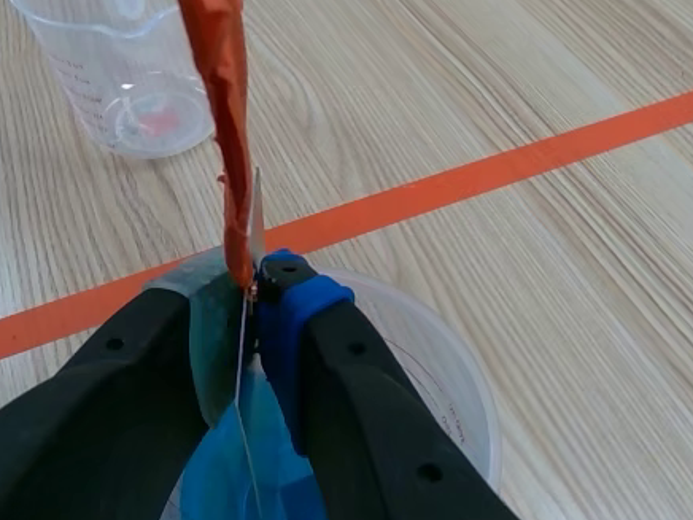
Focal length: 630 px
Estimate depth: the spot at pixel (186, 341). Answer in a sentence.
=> The depth is 100 mm.
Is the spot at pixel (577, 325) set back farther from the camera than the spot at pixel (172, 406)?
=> Yes
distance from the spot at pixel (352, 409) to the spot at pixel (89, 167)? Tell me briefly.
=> Approximately 278 mm.
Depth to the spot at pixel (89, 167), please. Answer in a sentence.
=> The depth is 312 mm.
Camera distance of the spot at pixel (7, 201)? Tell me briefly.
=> Somewhere near 298 mm.
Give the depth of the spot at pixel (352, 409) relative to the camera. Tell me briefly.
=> Estimated at 78 mm.
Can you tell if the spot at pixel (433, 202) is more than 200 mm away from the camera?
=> Yes
